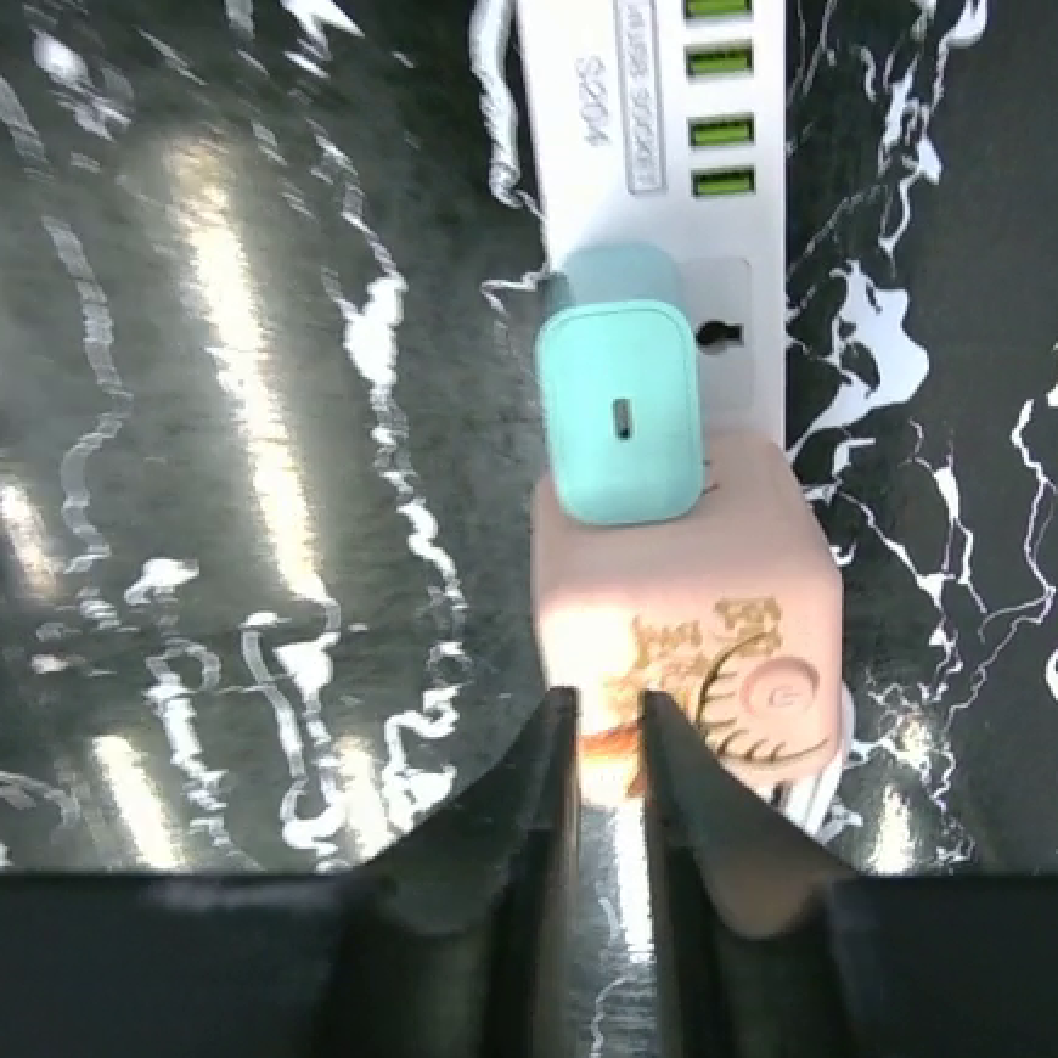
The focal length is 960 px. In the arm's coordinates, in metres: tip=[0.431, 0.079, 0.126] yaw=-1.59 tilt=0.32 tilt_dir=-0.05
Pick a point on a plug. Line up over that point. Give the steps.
Plug: at (682, 601)
Going straight down, the gripper lands at: (606, 618)
Error right in the picture ≈ 0.014 m
Error up in the picture ≈ 0.002 m
Picture right, in the arm's axes = (cos(yaw), sin(yaw)) = (cos(-1.59), sin(-1.59)) = (-0.019, -1.000)
Picture up, in the arm's axes = (-sin(yaw), cos(yaw)) = (1.000, -0.019)
Move = error right × picture right + error up × picture up = 0.014 × (-0.019, -1.000) + 0.002 × (1.000, -0.019) = (0.002, -0.014) m
Target = tip + move = (0.431, 0.079) + (0.002, -0.014) = (0.433, 0.065) m
Distance to move = √(0.002² + (-0.014)²) = 0.014 m
Lined up before the move (within 0.02 m)? 0.014 < 0.02, so yes
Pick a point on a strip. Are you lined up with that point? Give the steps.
Strip: at (657, 64)
Going straight down, the gripper lands at: (606, 618)
Error right in the picture ≈ 0.010 m
Error up in the picture ≈ 0.086 m
Picture right, in the arm's axes = (cos(yaw), sin(yaw)) = (cos(-1.59), sin(-1.59)) = (-0.019, -1.000)
Picture up, in the arm's axes = (-sin(yaw), cos(yaw)) = (1.000, -0.019)
Move = error right × picture right + error up × picture up = 0.010 × (-0.019, -1.000) + 0.086 × (1.000, -0.019) = (0.086, -0.012) m
Target = tip + move = (0.431, 0.079) + (0.086, -0.012) = (0.517, 0.067) m
Distance to move = √(0.086² + (-0.012)²) = 0.087 m
Lined up (within 0.02 m)? 0.087 ≥ 0.02, so no
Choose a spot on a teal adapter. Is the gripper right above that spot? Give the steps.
Teal adapter: at (621, 417)
Going straight down, the gripper lands at: (606, 618)
Error right in the picture ≈ 0.003 m
Error up in the picture ≈ 0.031 m
Picture right, in the arm's axes = (cos(yaw), sin(yaw)) = (cos(-1.59), sin(-1.59)) = (-0.019, -1.000)
Picture up, in the arm's axes = (-sin(yaw), cos(yaw)) = (1.000, -0.019)
Move = error right × picture right + error up × picture up = 0.003 × (-0.019, -1.000) + 0.031 × (1.000, -0.019) = (0.031, -0.004) m
Target = tip + move = (0.431, 0.079) + (0.031, -0.004) = (0.462, 0.075) m
Distance to move = √(0.031² + (-0.004)²) = 0.031 m
Lined up (within 0.02 m)? 0.031 ≥ 0.02, so no
